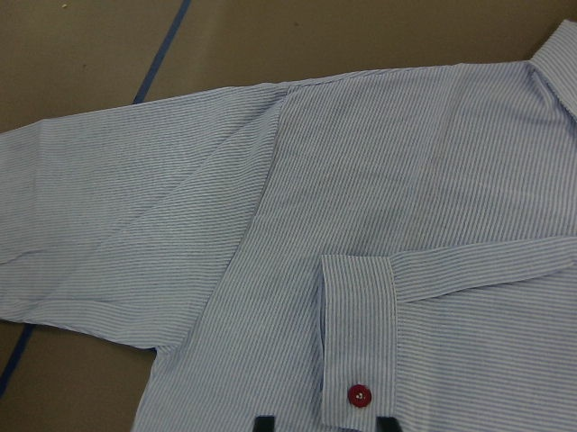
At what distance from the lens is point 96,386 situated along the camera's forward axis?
295 millimetres

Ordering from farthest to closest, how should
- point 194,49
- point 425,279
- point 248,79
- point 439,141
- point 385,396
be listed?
point 194,49 → point 248,79 → point 439,141 → point 425,279 → point 385,396

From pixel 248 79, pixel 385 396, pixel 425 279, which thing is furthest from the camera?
pixel 248 79

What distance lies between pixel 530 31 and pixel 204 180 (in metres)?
0.266

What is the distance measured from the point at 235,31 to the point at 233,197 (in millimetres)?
162

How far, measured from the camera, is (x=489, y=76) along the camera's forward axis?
29.7 cm

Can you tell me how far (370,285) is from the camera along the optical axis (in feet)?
0.874

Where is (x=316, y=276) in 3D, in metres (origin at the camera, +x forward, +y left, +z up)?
(0.275, -0.018, -0.041)

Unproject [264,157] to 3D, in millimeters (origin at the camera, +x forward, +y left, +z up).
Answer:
(320, 19, 44)

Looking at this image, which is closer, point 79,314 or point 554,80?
point 554,80

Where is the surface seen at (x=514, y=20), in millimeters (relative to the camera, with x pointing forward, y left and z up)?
(309, -167, 145)

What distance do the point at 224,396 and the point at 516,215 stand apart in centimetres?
21.7

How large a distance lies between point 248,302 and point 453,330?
128mm

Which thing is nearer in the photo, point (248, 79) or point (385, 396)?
point (385, 396)

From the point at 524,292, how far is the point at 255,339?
16.5 cm

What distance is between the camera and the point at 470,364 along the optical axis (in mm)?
239

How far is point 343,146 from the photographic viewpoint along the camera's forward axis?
0.308 meters

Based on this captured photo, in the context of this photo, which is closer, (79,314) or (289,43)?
(79,314)

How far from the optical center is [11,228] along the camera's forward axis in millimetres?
362

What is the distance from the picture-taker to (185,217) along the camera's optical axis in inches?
12.63

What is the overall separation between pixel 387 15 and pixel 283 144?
138 mm

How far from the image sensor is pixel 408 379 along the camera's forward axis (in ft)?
0.793

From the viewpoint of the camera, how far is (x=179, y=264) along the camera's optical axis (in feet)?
1.015
